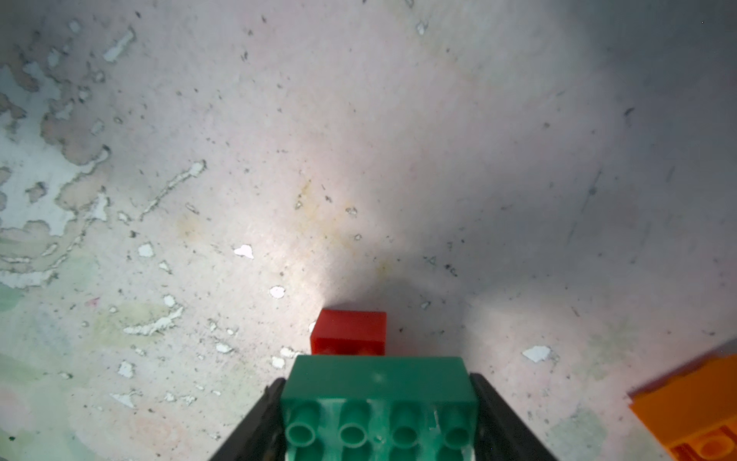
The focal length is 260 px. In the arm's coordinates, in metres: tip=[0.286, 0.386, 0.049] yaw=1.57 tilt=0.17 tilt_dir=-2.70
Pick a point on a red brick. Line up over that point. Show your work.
Red brick: pixel (350, 331)
Where the gripper would land: (373, 385)
Offset right in the picture ≈ -0.011 m
Offset up in the picture ≈ 0.006 m
Picture right, in the arm's axes = (cos(yaw), sin(yaw)) = (cos(1.57), sin(1.57)) = (0.001, 1.000)
Picture up, in the arm's axes = (-sin(yaw), cos(yaw)) = (-1.000, 0.001)
Move = offset right × picture right + offset up × picture up = -0.011 × (0.001, 1.000) + 0.006 × (-1.000, 0.001) = (-0.006, -0.011) m
Goal = tip + move = (0.286, 0.386) + (-0.006, -0.011) = (0.280, 0.375) m
Length of the move = √((-0.006)² + (-0.011)²) = 0.013 m
Lined up before moving (within 0.02 m)? 0.013 < 0.02, so yes
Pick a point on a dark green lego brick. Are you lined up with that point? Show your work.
Dark green lego brick: pixel (379, 398)
Where the gripper would land: (373, 385)
Offset right in the picture ≈ 0.003 m
Offset up in the picture ≈ 0.012 m (as if seen from straight overhead; perspective puts the point's pixel below the landing spot)
Picture right, in the arm's axes = (cos(yaw), sin(yaw)) = (cos(1.57), sin(1.57)) = (0.001, 1.000)
Picture up, in the arm's axes = (-sin(yaw), cos(yaw)) = (-1.000, 0.001)
Move = offset right × picture right + offset up × picture up = 0.003 × (0.001, 1.000) + 0.012 × (-1.000, 0.001) = (-0.012, 0.003) m
Goal = tip + move = (0.286, 0.386) + (-0.012, 0.003) = (0.274, 0.389) m
Length of the move = √((-0.012)² + 0.003²) = 0.012 m
Lined up (within 0.02 m)? 0.012 < 0.02, so yes
